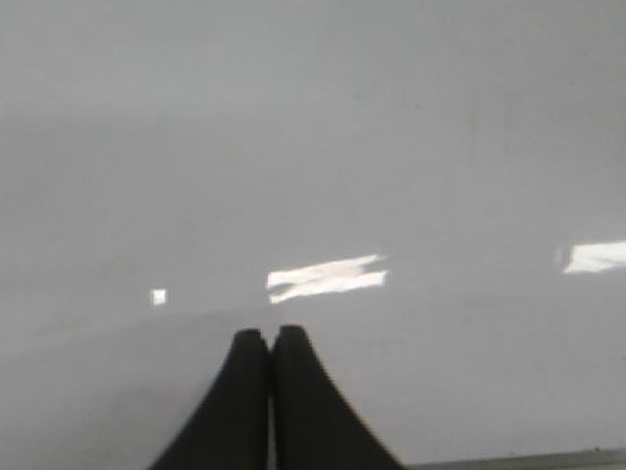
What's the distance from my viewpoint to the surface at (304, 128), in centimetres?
14.7 centimetres
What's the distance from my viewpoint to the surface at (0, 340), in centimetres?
14.0 centimetres
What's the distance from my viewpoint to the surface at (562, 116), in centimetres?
15.5 centimetres
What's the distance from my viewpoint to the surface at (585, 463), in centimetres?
15.3 centimetres
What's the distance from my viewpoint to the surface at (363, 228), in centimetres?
14.9 centimetres
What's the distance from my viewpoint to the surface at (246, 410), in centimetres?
8.6 centimetres
